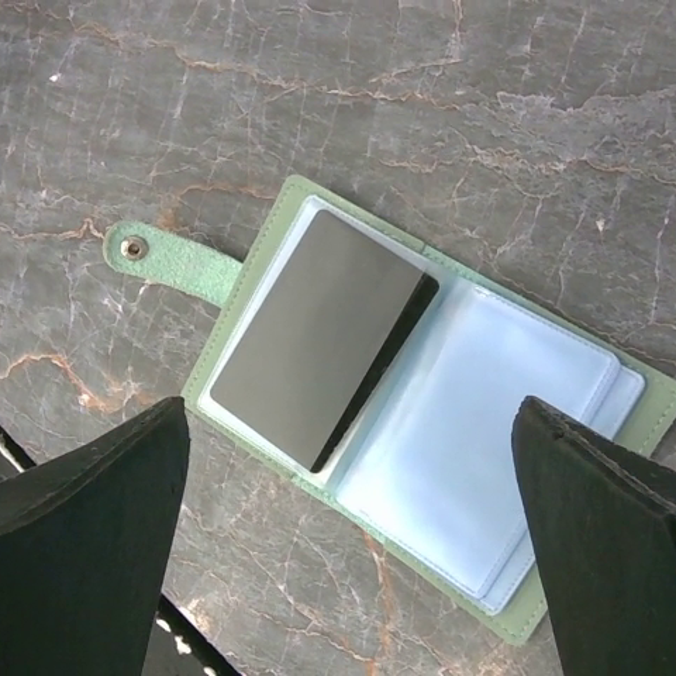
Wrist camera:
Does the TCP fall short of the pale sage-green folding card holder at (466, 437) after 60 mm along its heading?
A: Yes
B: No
B
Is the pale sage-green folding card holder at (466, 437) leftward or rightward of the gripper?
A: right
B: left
A
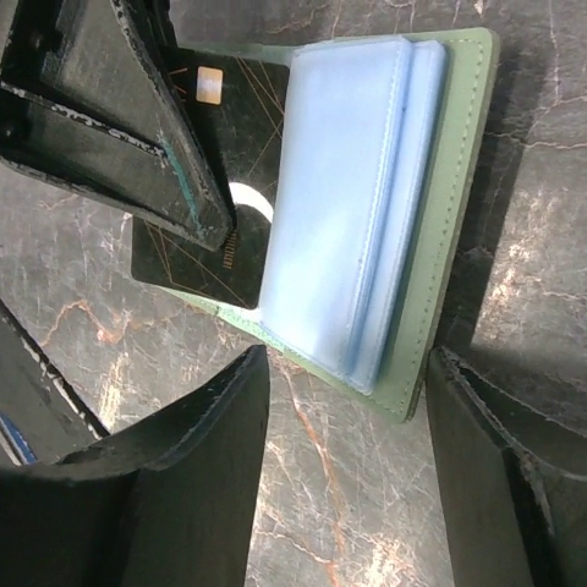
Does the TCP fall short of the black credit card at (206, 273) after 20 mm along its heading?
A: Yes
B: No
A
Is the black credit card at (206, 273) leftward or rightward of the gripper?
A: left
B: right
A
